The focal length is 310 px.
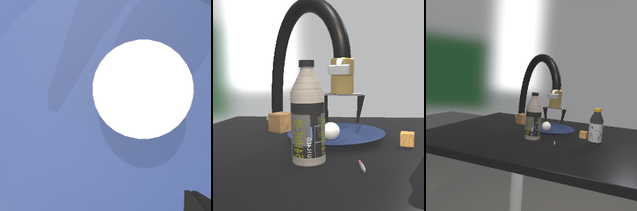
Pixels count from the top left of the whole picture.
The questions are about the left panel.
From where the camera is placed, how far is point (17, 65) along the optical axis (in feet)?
0.534

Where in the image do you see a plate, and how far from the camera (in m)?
[32,46], 0.162 m

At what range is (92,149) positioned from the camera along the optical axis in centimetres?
17.3

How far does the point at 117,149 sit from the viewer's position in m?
0.174

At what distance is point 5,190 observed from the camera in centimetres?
17.4

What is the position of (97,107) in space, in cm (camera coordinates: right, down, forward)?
(-0.4, 0.1, 14.0)

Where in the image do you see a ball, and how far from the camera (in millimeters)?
[143,89], 124 millimeters

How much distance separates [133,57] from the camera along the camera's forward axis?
128 mm

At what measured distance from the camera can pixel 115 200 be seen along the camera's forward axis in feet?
0.586

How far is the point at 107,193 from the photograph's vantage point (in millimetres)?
178

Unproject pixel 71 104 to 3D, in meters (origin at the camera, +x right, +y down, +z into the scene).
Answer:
(-0.018, 0.000, 0.168)

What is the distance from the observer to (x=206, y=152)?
17.7 cm
